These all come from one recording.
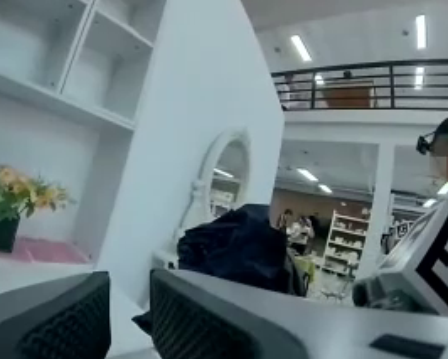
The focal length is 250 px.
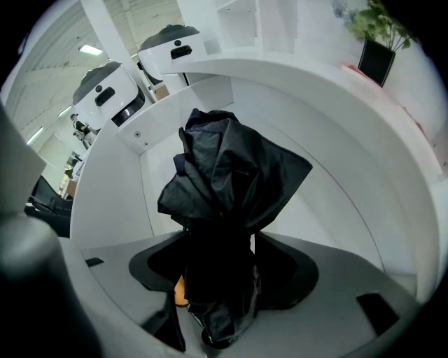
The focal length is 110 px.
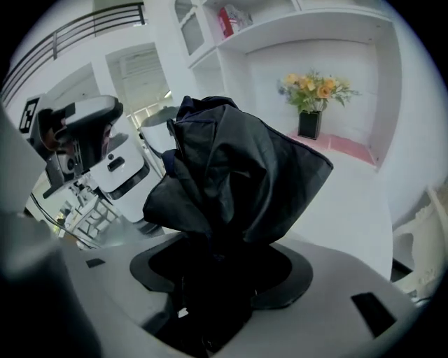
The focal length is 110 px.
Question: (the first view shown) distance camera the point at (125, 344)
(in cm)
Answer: Around 45.9 centimeters

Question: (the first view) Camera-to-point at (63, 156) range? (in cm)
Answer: Around 80.3 centimeters

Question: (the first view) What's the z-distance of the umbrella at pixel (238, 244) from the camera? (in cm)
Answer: Around 18.1 centimeters

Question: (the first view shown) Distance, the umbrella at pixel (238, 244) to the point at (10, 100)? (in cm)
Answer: Around 85.9 centimeters

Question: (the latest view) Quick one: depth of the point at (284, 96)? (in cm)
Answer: Around 42.7 centimeters

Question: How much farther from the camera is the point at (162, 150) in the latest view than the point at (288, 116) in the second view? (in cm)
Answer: 77.8 centimeters

